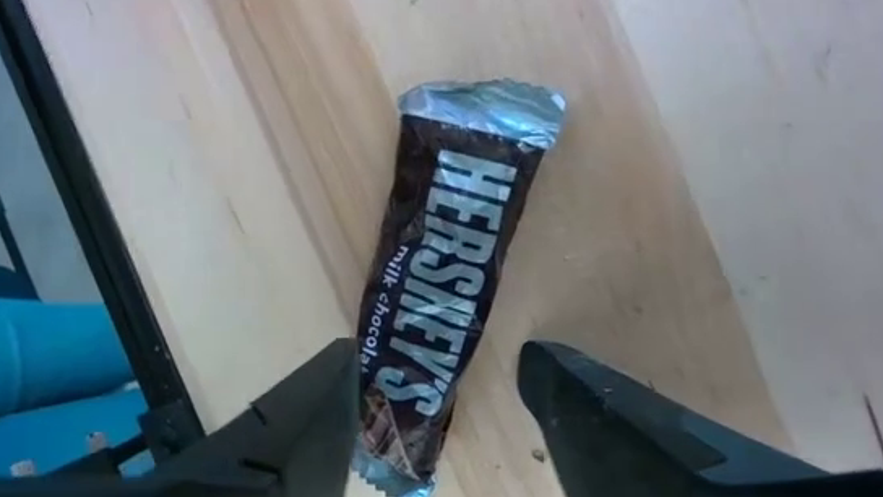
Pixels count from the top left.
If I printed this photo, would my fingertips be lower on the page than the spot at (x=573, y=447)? nope
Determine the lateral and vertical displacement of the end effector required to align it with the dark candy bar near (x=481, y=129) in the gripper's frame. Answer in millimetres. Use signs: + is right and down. [3, -47]
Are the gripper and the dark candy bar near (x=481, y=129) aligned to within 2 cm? nope
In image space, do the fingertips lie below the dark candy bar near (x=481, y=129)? yep
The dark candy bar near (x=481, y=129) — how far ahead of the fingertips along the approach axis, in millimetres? 7
